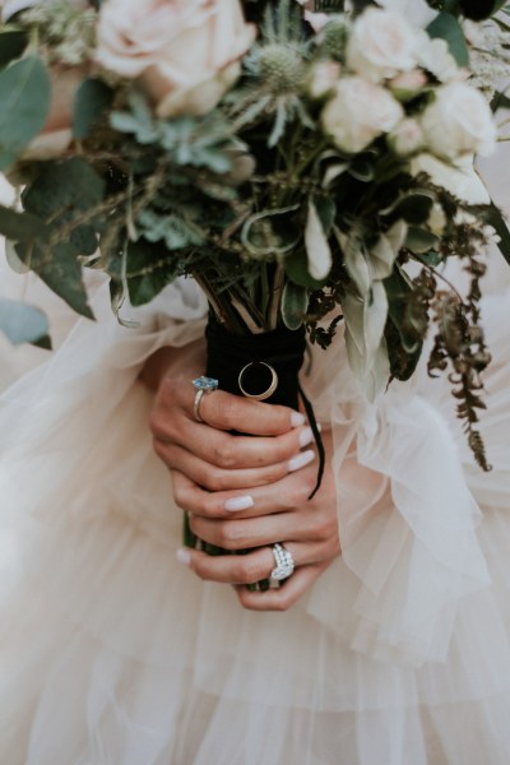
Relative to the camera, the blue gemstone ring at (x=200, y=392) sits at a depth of 23.6 in.
